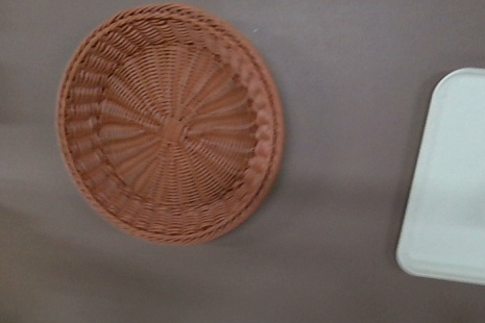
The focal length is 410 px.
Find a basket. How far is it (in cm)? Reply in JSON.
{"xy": [170, 114], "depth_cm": 53.5}
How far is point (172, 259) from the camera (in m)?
0.613
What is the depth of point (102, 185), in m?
0.561
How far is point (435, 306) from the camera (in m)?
0.567
